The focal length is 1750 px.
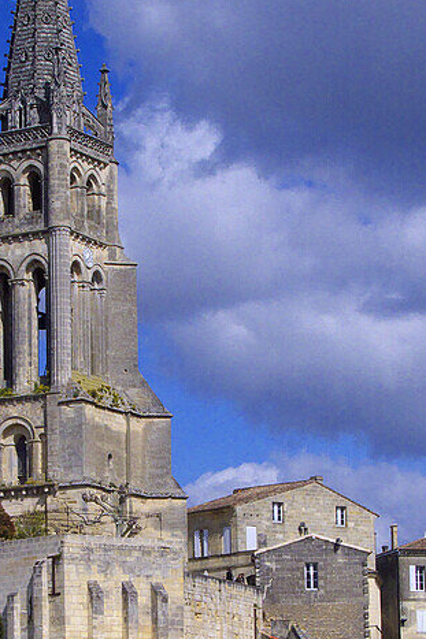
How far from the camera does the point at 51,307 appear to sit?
79.4 m

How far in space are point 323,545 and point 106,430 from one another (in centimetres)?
1121

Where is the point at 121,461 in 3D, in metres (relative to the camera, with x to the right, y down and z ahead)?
(-4.13, 6.42, 78.44)

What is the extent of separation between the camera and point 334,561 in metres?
78.9

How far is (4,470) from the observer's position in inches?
3035

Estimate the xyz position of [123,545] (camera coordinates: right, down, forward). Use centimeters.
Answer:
(-319, 811, 6227)

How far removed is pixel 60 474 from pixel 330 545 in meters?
13.1

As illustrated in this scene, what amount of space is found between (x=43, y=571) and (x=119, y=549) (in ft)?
10.1

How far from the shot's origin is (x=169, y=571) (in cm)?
6334

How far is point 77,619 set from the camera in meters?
60.2

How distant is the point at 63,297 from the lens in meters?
79.7

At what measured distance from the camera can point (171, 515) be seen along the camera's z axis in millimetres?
78257

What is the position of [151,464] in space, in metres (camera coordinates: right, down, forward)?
(-2.80, 6.61, 79.19)

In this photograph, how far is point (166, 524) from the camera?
77.8 meters

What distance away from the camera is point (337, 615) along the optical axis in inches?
3068
